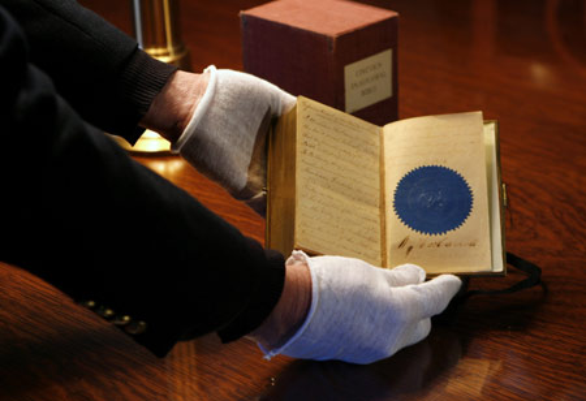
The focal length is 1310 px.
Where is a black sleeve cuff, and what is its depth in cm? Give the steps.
Pixel: (259, 298)
Edges: (233, 340), (283, 258)
Size in the image = sqrt((283 - 233)**2 + (340 - 258)**2) = 96 px
Actual size ~ 7.3 cm
Depth = focal length * actual size / size in the image = 1310 * 7.3 / 96 = 99.6 cm
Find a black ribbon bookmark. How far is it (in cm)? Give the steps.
Pixel: (513, 288)
Edges: (432, 318), (539, 267)
Size in the image = sqrt((539 - 432)**2 + (318 - 267)**2) = 119 px
Actual size ~ 10.6 cm
Depth = focal length * actual size / size in the image = 1310 * 10.6 / 119 = 116.7 cm
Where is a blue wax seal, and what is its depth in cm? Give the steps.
Pixel: (432, 199)
Edges: (393, 199), (472, 199)
Size in the image = 472 - 393 = 79 px
Actual size ~ 6.9 cm
Depth = focal length * actual size / size in the image = 1310 * 6.9 / 79 = 114.4 cm
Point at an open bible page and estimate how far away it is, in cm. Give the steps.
Pixel: (337, 184)
Edges: (327, 107), (347, 255)
Size in the image = sqrt((347 - 327)**2 + (255 - 107)**2) = 149 px
Actual size ~ 13.3 cm
Depth = focal length * actual size / size in the image = 1310 * 13.3 / 149 = 116.9 cm
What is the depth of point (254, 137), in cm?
124.3
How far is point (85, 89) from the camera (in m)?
1.195
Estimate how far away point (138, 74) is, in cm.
120.3
